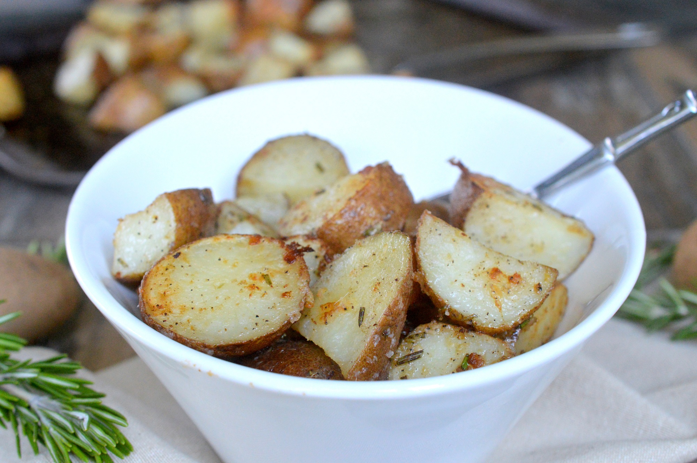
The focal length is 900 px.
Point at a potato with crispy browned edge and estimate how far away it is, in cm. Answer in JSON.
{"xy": [226, 293], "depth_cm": 26.3}
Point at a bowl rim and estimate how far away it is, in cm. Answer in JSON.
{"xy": [324, 385], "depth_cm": 22.6}
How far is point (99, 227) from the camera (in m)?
0.30
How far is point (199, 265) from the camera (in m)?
0.27
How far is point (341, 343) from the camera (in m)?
0.26
